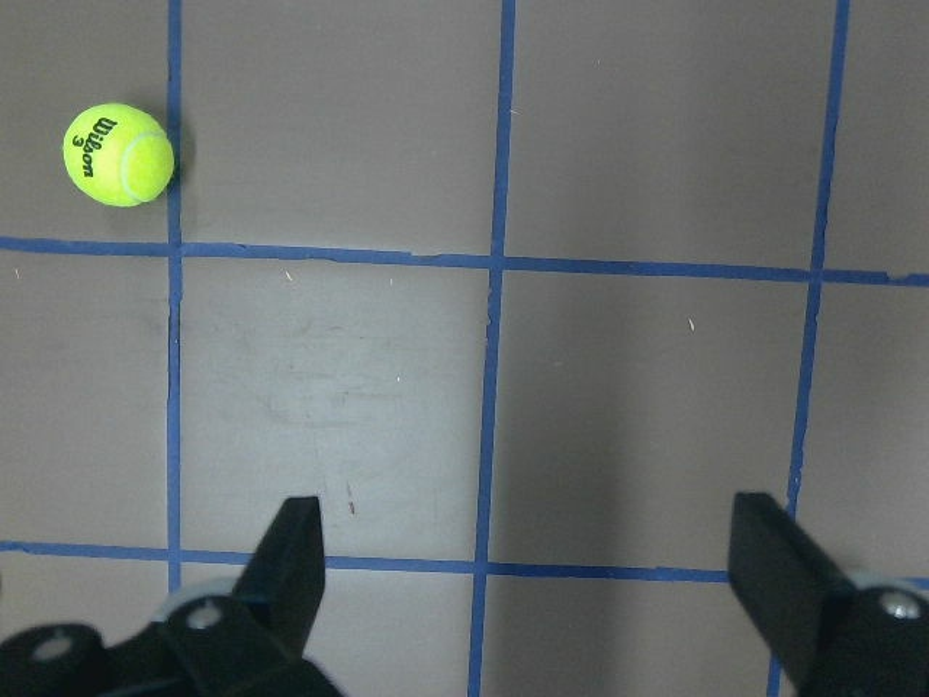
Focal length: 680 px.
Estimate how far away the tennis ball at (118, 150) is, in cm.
44.7
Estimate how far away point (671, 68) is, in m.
0.49
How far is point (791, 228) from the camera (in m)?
0.50
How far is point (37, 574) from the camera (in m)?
0.53
